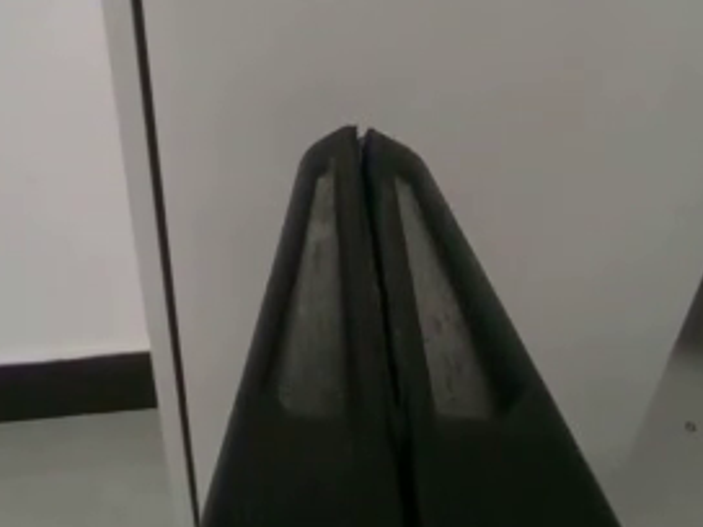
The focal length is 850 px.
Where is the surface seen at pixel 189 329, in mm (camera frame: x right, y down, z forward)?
(-61, 24, 319)

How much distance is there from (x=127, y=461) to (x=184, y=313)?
17.94 inches

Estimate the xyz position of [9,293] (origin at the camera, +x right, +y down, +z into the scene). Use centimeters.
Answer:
(-27.1, 2.3, 65.6)

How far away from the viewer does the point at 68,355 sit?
2.321 ft

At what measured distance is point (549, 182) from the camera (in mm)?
317

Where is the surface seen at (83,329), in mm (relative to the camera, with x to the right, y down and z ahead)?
(-222, 54, 695)

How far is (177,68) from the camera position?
9.62 inches

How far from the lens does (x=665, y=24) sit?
11.04 inches

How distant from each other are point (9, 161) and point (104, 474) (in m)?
0.284

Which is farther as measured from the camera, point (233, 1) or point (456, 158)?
point (456, 158)

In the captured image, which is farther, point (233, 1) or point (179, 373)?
point (179, 373)

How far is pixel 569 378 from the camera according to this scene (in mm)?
408

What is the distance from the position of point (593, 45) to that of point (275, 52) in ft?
0.349

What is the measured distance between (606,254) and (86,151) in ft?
1.246

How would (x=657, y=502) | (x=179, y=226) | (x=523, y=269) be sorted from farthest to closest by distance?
1. (x=657, y=502)
2. (x=523, y=269)
3. (x=179, y=226)

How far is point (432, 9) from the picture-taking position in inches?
10.03

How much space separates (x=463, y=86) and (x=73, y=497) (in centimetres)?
55.7

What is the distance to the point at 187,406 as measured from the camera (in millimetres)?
350

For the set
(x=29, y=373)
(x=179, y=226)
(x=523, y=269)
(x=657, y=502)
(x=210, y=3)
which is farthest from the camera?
(x=29, y=373)

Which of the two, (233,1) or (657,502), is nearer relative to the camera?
(233,1)

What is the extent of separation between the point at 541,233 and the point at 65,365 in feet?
1.634

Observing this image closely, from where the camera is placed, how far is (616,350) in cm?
40.0

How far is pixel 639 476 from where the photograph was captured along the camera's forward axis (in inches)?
23.39
